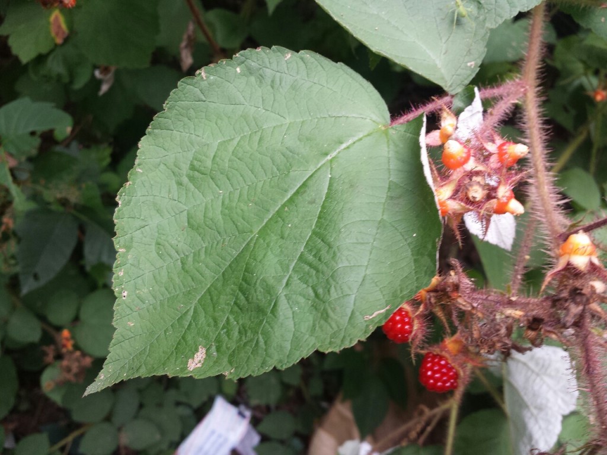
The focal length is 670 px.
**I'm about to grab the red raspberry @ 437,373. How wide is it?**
Around 1.1 cm.

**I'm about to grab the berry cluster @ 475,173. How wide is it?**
Around 2.9 cm.

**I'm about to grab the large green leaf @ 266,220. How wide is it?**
Around 7.7 cm.

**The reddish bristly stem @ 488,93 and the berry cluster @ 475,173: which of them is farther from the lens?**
The reddish bristly stem.

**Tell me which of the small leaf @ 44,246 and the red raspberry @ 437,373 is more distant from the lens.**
The small leaf.

